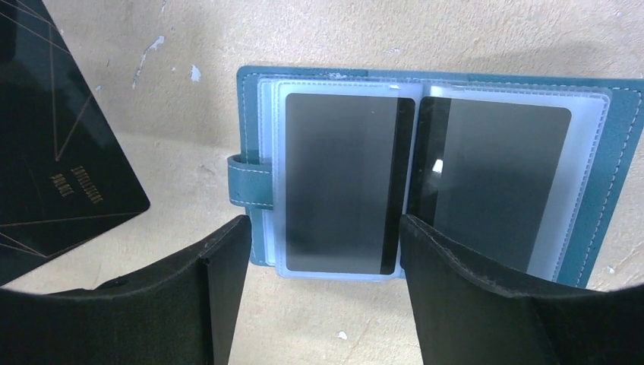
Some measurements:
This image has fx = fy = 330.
If the camera pans left, does the teal card holder at <609, 98> leave the frame earlier or later than whatever is at the centre right now?

Earlier.

For 'the gripper does not have the glossy dark card at <72, 193> on its ___ side' to be inaccurate in the camera view, which word goes in the blank, right or left?

Left.

Coming at the glossy dark card at <72, 193> from the side nearest the gripper: is that from the left or right in the image?

Right.

If I pad the canvas so the teal card holder at <609, 98> ends up centred, which side needs the extra padding, right or left?

Right.

